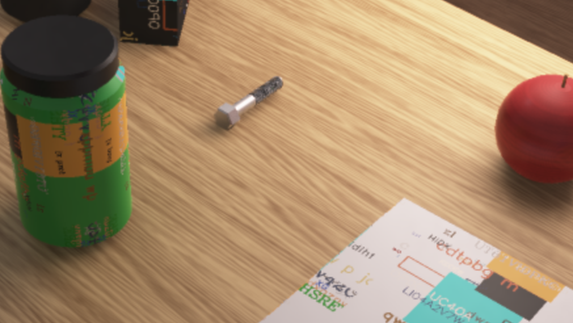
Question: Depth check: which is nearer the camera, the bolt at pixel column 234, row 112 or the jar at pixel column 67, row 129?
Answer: The jar.

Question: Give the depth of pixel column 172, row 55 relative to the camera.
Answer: 32.4 in.

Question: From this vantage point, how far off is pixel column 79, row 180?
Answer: 24.2 in.

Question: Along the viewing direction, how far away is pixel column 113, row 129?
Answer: 24.1 in.

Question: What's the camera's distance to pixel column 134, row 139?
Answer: 29.2 in.

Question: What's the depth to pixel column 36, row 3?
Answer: 32.7 in.

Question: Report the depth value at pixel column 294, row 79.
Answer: 31.9 in.

